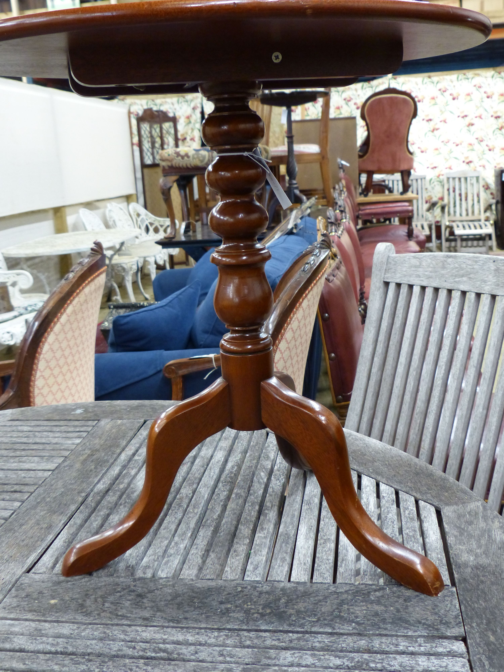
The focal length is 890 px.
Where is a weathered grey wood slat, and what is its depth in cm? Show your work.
Position in the image: (470, 386)
Edge pixels: (452, 477), (489, 296)
Size in pixels = √((489 - 452)² + (477 - 296)²) = 185 px
True size ≈ 30.5 cm
Depth = focal length × true size / size in pixels = 890 × 30.5 / 185 = 146.7 cm
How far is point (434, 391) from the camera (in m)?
1.527
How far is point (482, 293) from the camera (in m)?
1.469
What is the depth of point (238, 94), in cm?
121.3
